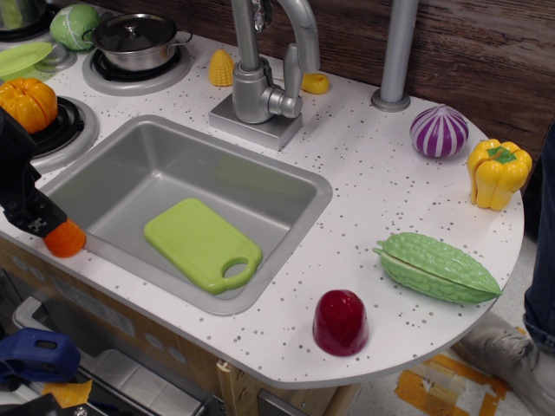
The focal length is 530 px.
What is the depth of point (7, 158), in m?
0.37
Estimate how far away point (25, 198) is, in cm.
36.6
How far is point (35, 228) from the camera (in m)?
0.38
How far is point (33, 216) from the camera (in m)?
0.38
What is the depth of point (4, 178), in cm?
37.4
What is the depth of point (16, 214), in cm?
35.9
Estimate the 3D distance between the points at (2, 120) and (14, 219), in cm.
7.2
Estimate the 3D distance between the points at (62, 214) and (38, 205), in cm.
2.9
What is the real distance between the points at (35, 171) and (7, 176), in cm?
7.3
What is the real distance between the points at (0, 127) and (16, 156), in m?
0.03
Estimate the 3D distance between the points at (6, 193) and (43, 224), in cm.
3.3
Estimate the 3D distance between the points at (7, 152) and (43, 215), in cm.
5.3
